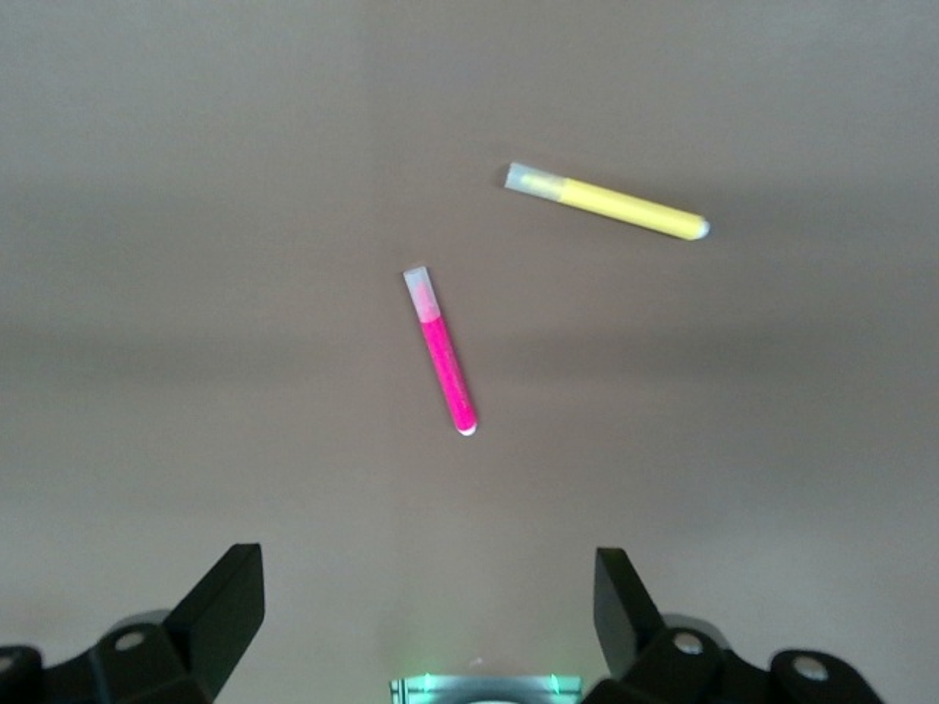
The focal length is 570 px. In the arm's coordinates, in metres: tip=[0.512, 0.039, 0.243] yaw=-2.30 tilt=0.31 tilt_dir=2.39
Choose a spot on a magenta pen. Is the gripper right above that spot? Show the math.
Magenta pen: pixel (415, 277)
Where the gripper would land: (454, 293)
Error right in the image ≈ -0.026 m
Error up in the image ≈ 0.011 m
Image right, in the arm's axes = (cos(yaw), sin(yaw)) = (cos(-2.30), sin(-2.30)) = (-0.666, -0.746)
Image up, in the arm's axes = (-sin(yaw), cos(yaw)) = (0.746, -0.666)
Move = error right · image right + error up · image up = -0.026 · (-0.666, -0.746) + 0.011 · (0.746, -0.666) = (0.026, 0.012) m
Goal = tip + move = (0.512, 0.039) + (0.026, 0.012) = (0.538, 0.051) m
Length of the move = √(0.026² + 0.012²) = 0.029 m
Lined up (within 0.02 m)? 0.029 ≥ 0.02, so no
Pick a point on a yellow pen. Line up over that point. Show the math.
Yellow pen: pixel (533, 182)
Where the gripper would land: (454, 293)
Error right in the image ≈ 0.049 m
Error up in the image ≈ 0.074 m
Image right, in the arm's axes = (cos(yaw), sin(yaw)) = (cos(-2.30), sin(-2.30)) = (-0.666, -0.746)
Image up, in the arm's axes = (-sin(yaw), cos(yaw)) = (0.746, -0.666)
Move = error right · image right + error up · image up = 0.049 · (-0.666, -0.746) + 0.074 · (0.746, -0.666) = (0.023, -0.086) m
Goal = tip + move = (0.512, 0.039) + (0.023, -0.086) = (0.535, -0.047) m
Length of the move = √(0.023² + (-0.086)²) = 0.089 m
Lined up already (within 0.02 m)? 0.089 ≥ 0.02, so no
